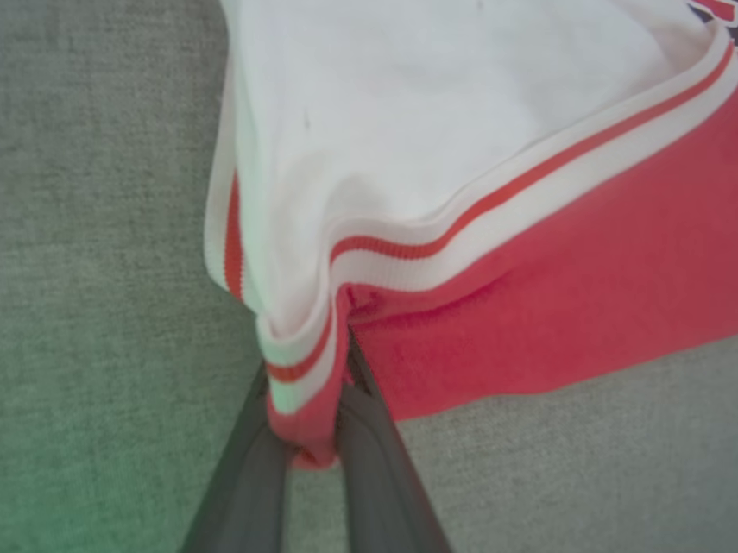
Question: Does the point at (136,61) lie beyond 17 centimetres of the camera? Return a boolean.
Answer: false

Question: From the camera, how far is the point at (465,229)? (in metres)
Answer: Roughly 0.095 metres.

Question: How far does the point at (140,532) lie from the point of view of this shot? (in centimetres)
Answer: The point at (140,532) sits about 8.3 centimetres away.

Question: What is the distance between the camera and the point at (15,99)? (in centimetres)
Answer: Somewhere near 7.0 centimetres.

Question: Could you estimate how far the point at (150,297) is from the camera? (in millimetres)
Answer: About 81 millimetres.

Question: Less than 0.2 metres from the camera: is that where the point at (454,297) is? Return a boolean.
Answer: true

